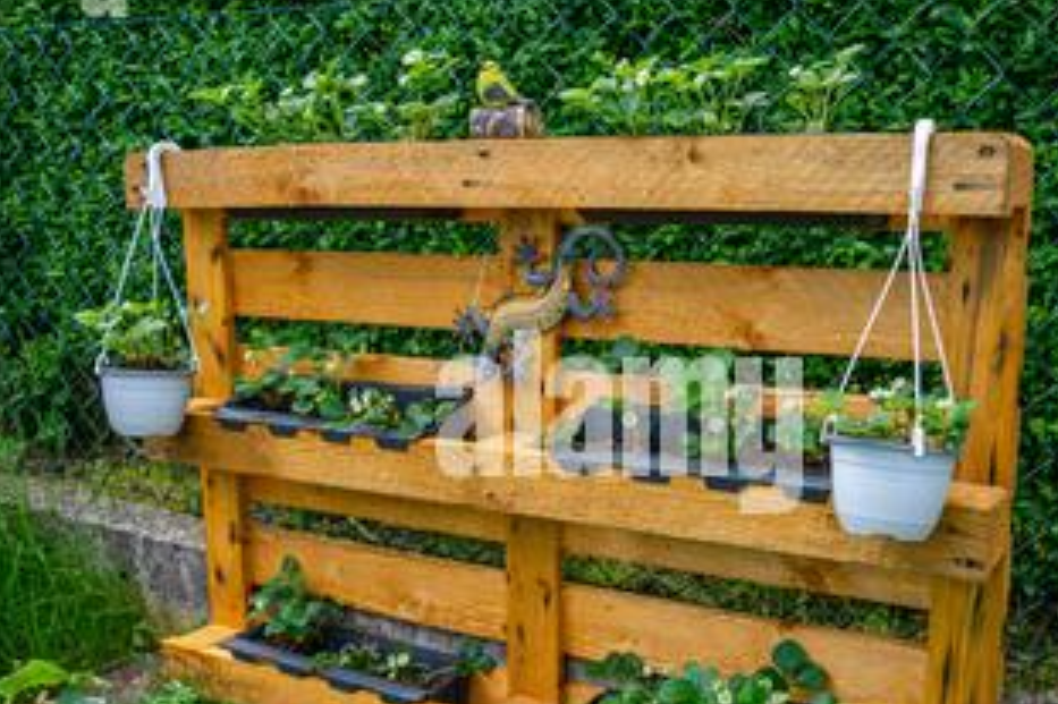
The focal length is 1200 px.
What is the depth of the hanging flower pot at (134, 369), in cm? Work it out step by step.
Edge pixels: (134, 298), (134, 440)
True span: about 31.2 cm
Span in the image = 440 - 298 = 142 px
Depth = focal length * true span / span in the image = 1200 * 31.2 / 142 = 263.7 cm
